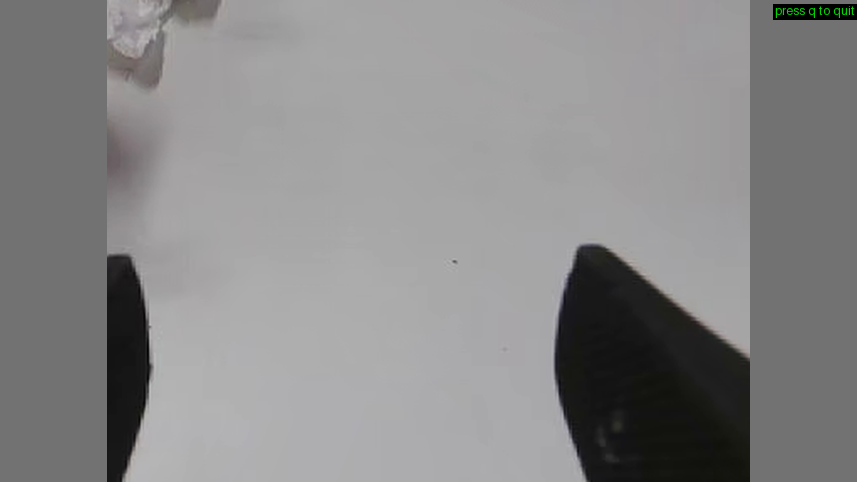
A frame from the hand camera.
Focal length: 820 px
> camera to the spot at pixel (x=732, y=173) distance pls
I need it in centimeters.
About 42.1 centimeters.
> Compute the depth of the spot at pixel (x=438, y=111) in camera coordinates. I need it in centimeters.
About 41.9 centimeters.
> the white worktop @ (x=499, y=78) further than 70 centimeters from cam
Nope.
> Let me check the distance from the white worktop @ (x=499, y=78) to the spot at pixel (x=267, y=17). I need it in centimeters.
About 13.2 centimeters.
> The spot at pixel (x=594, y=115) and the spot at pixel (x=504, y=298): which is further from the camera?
The spot at pixel (x=594, y=115).
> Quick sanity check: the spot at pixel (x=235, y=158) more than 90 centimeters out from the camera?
Nope.
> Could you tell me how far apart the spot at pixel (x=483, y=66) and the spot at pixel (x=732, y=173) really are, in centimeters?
About 13.5 centimeters.
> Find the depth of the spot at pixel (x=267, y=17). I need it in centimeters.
About 44.2 centimeters.
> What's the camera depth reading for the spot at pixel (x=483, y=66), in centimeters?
About 44.2 centimeters.
